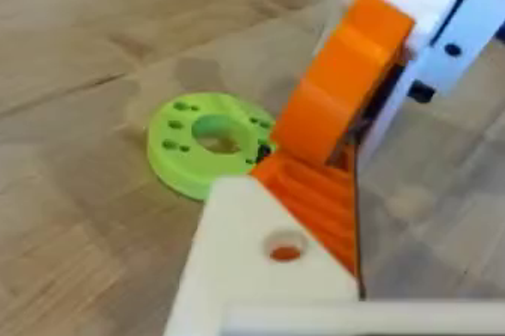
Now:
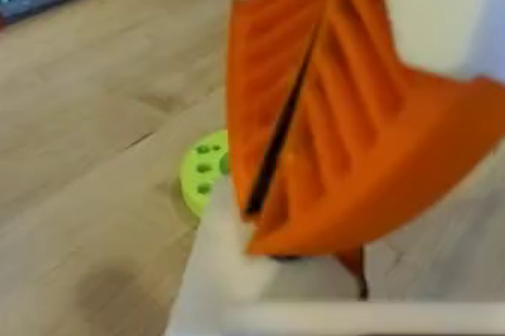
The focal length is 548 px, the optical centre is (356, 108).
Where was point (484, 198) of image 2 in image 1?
[445, 206]
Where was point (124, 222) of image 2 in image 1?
[78, 161]
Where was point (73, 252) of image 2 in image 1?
[18, 181]
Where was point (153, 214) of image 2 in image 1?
[110, 159]
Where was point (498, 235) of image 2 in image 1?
[454, 244]
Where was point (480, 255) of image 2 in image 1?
[435, 260]
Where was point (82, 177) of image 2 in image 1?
[38, 105]
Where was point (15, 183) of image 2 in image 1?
out of view
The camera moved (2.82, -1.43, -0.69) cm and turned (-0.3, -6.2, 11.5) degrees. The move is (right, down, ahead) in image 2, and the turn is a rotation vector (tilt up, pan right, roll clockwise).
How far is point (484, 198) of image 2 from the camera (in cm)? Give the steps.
In image 1: (445, 206)
Lens distortion: small
Corrected for the turn = (445, 206) rotated by (0.3, 6.2, -11.5) degrees = (525, 179)
Disparity in x = 525 - 484 = 41 px
Pixels from centre = 525 - 356 = 169 px
Depth = (focal length * move right - pixels from centre * move ahead) / disparity = (548 * 2.82 - 169 * (-0.69)) / 41 = (1545.36 - (-116.61)) / 41 = 1661.97 / 41 = 40.5 cm
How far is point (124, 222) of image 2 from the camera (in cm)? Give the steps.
In image 1: (78, 161)
Lens distortion: small
Corrected for the turn = (78, 161) rotated by (0.3, 6.2, -11.5) degrees = (164, 202)
Disparity in x = 164 - 124 = 40 px
Pixels from centre = 164 - 356 = -192 px
Depth = (focal length * move right - pixels from centre * move ahead) / disparity = (548 * 2.82 - (-192) * (-0.69)) / 40 = (1545.36 - 132.48) / 40 = 1412.88 / 40 = 35.3 cm
